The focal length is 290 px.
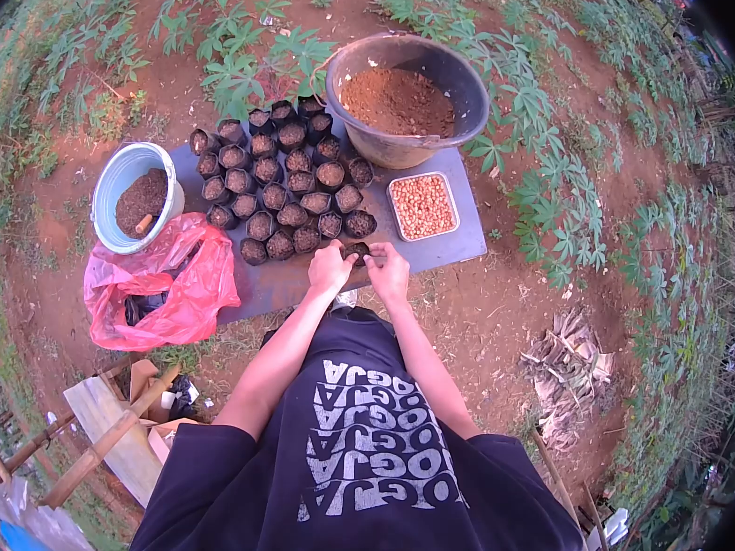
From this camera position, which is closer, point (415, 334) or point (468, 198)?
point (415, 334)

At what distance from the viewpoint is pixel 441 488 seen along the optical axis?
206 millimetres

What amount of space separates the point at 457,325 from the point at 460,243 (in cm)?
96.4

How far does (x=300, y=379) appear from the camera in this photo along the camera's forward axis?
34.4cm

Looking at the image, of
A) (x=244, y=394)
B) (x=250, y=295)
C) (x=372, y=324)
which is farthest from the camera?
(x=250, y=295)

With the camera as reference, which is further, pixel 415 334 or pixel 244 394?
pixel 415 334

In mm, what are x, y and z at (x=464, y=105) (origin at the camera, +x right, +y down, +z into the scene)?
(229, -392, 556)

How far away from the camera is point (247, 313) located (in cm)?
67.6

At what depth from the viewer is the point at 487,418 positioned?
5.593 ft

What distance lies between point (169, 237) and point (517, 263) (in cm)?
170.5

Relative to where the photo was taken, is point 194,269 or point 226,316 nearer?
point 194,269

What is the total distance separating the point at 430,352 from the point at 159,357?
61.65 inches

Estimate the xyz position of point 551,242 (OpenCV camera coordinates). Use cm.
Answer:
(119.8, -21.8, 158.4)

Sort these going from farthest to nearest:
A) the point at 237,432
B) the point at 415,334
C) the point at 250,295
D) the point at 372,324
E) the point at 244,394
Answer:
the point at 250,295
the point at 372,324
the point at 415,334
the point at 244,394
the point at 237,432

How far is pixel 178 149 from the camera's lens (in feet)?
4.255

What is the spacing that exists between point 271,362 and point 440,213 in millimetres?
518

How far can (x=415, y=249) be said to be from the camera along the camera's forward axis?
702 millimetres

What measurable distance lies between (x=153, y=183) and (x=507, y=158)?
180.4cm

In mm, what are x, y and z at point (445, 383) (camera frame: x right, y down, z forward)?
(128, 173, 431)

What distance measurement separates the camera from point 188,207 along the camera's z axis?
636mm

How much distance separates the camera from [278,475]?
19.7 cm

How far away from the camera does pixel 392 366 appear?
0.454 metres

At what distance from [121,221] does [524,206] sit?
64.08 inches
